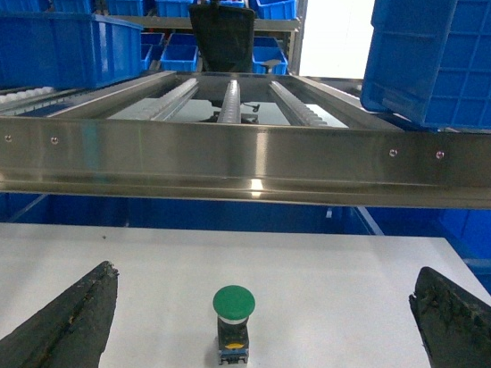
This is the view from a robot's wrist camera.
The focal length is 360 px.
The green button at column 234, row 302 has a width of 1.5 in.
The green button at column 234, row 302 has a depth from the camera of 12.7 in.
